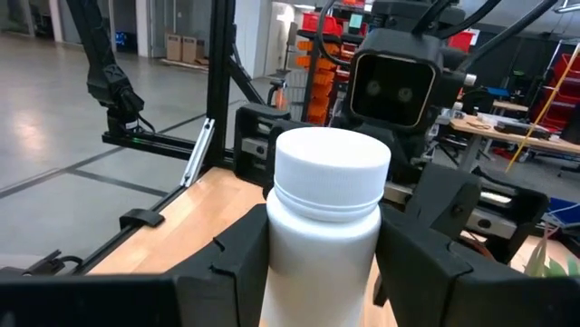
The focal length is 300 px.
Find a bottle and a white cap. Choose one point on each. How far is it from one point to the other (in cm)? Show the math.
Bottle: at (324, 195), depth: about 8.0 cm
White cap: at (333, 162), depth: about 7.8 cm
Difference in the image plane: about 0.9 cm
Depth difference = 8.0 - 7.8 = 0.2 cm
Distance = sqrt(difference in the image plane^2 + depth difference^2) = sqrt(0.9^2 + 0.2^2) = 0.9 cm
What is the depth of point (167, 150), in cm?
67.0
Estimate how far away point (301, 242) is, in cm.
8.5
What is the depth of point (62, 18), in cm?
539.3
